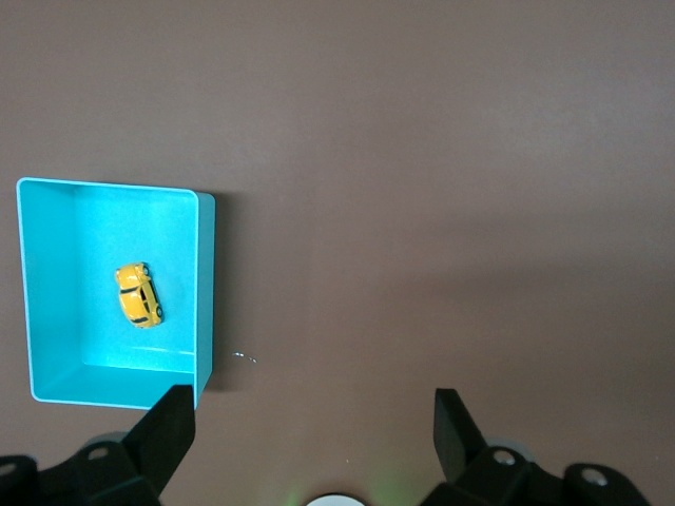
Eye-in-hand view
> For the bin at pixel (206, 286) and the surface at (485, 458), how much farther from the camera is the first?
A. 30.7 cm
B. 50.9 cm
B
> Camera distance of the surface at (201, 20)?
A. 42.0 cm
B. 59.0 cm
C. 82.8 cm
B
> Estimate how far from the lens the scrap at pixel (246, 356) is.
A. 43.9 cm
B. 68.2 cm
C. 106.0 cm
B
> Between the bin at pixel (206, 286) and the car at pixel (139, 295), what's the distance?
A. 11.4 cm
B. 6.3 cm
A
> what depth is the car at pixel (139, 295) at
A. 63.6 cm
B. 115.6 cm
A
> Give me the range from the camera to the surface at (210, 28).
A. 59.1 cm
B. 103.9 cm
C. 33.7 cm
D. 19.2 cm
A
